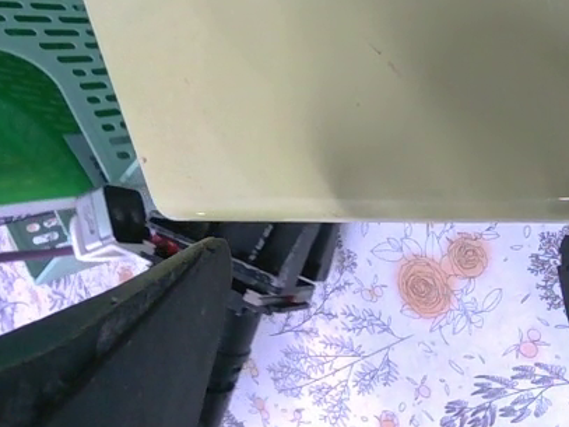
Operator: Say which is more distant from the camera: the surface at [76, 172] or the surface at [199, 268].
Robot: Farther: the surface at [76, 172]
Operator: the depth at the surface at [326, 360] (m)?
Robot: Looks like 0.474 m.
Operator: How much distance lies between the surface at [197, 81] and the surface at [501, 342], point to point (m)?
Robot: Just about 0.259 m.
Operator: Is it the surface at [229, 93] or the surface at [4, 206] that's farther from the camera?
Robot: the surface at [4, 206]
